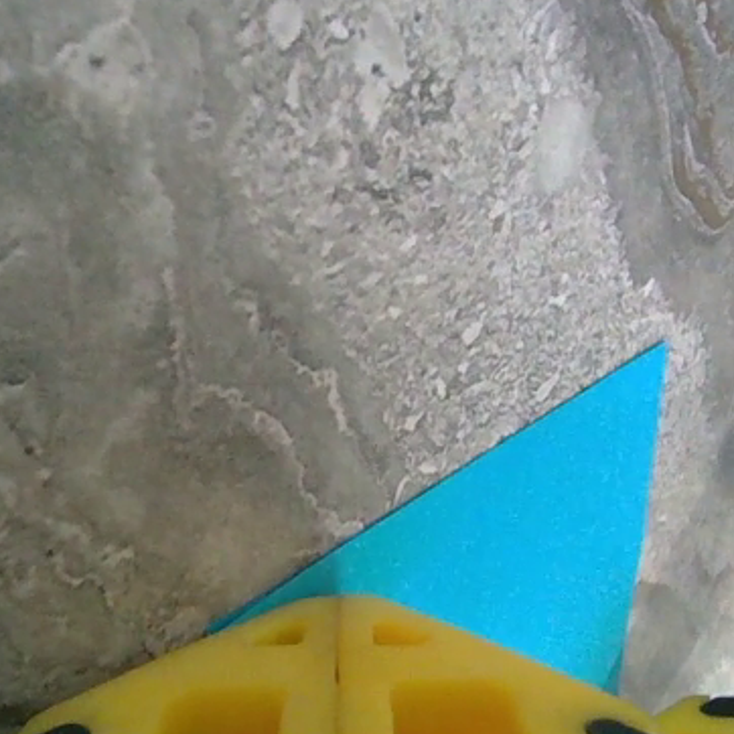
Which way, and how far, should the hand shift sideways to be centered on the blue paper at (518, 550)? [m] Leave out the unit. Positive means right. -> 0.029
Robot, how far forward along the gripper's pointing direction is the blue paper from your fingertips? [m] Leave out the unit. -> 0.028
